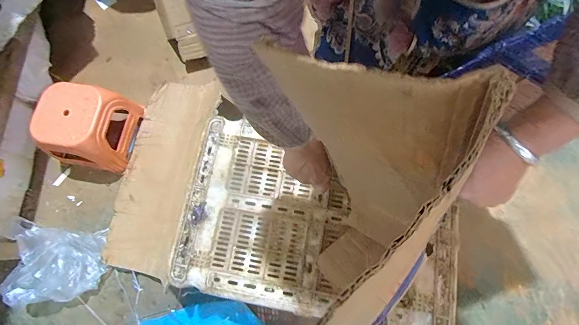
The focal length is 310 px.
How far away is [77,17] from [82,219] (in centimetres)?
84.7

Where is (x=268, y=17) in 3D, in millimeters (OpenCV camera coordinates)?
(-17, -116, 243)

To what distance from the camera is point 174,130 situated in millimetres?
1084

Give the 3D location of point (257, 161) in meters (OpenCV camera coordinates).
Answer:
(-0.072, -0.002, 0.692)

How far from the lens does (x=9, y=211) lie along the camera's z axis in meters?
0.961

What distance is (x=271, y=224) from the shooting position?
0.656m

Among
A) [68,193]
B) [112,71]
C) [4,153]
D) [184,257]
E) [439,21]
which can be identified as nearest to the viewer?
[439,21]

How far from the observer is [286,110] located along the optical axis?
36.1cm

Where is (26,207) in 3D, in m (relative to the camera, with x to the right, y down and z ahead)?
(-0.911, 0.157, 1.041)

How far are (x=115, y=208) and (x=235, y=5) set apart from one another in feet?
3.272

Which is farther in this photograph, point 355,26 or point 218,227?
point 218,227

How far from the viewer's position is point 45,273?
2.950ft

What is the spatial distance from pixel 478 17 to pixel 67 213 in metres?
1.229

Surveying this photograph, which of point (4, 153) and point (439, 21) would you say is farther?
point (4, 153)

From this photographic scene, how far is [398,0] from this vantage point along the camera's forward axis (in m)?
0.410

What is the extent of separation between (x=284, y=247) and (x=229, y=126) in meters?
0.301

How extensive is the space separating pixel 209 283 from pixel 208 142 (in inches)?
11.88

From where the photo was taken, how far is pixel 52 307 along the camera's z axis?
0.936 m

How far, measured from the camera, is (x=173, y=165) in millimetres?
1040

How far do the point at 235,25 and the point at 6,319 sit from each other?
121.6cm

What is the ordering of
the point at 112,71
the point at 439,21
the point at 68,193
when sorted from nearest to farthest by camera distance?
the point at 439,21 → the point at 68,193 → the point at 112,71

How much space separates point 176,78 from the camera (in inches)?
44.67

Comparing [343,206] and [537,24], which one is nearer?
[537,24]
